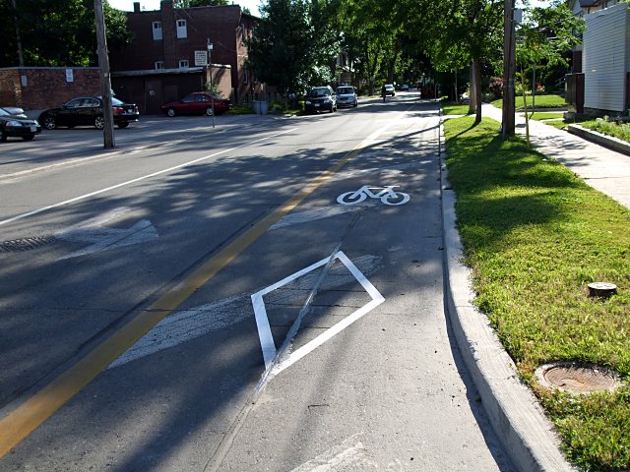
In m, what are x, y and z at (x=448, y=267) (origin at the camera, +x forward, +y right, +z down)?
(6.59, 1.32, 0.32)

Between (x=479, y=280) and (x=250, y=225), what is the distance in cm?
404

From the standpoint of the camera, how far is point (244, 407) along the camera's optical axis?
4070 millimetres

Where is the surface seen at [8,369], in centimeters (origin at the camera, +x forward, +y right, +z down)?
(464, -214, 93)

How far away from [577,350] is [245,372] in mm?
2198

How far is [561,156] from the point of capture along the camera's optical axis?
15102 millimetres

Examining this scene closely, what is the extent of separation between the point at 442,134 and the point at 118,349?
20.0 m

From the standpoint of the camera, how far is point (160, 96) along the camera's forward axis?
49.4 meters

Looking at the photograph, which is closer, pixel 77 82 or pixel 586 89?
pixel 586 89

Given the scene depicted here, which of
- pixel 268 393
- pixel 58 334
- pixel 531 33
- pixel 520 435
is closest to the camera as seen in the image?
pixel 520 435

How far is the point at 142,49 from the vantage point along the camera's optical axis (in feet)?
183

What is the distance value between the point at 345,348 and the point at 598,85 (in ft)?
80.3

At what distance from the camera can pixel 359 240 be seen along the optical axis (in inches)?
325

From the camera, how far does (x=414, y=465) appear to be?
3432 mm

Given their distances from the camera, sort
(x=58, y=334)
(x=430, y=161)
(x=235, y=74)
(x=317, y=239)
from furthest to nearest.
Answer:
(x=235, y=74) > (x=430, y=161) > (x=317, y=239) > (x=58, y=334)

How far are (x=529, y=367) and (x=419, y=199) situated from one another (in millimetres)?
7201

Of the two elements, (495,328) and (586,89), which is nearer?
(495,328)

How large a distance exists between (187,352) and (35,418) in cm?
121

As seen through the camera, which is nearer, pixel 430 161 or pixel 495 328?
pixel 495 328

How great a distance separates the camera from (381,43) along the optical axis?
26969mm

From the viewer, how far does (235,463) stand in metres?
3.47

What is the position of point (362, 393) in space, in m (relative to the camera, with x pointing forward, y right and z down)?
(4.23, 0.30, 1.01)

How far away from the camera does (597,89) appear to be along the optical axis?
2598 cm
